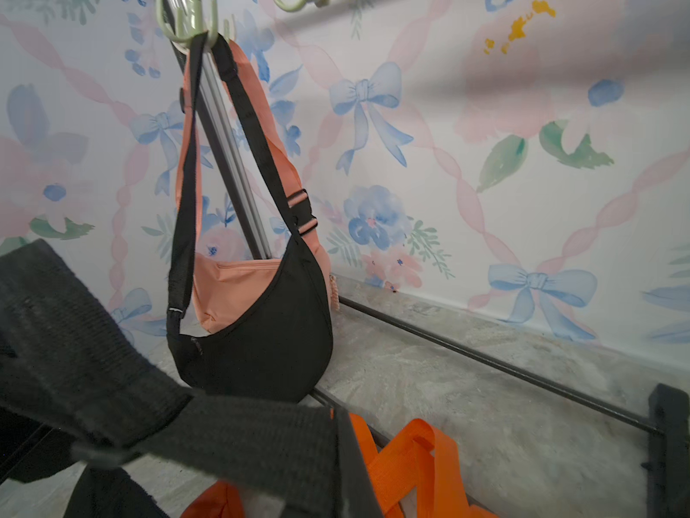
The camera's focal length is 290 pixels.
point [310, 474] depth value (millimetres) = 67
Distance (point [310, 474], point [625, 369]) (millimetres) = 557
estimated depth of point [440, 400] (millimetres) = 433
range to point [382, 118] (millimetres) = 505
nearest pick (point [584, 302], point [661, 267]) = point [661, 267]
range to point [473, 84] (millimetres) = 410
